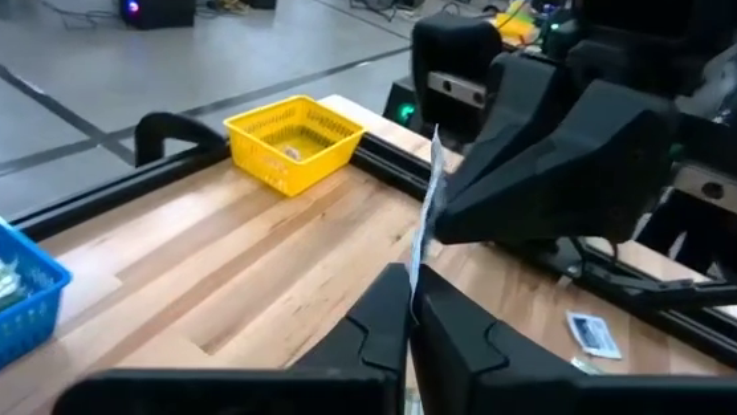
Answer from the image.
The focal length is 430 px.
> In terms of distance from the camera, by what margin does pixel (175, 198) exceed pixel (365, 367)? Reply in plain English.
40 cm more distance.
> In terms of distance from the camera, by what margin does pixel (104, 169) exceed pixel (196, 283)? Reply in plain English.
137 cm more distance.
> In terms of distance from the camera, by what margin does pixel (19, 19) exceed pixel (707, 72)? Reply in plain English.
250 cm more distance.
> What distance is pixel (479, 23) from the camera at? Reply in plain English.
20 cm.
